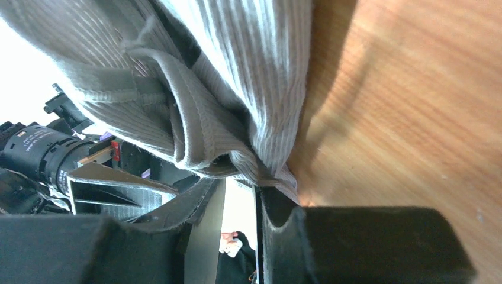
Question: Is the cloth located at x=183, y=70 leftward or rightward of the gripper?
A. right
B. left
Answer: B

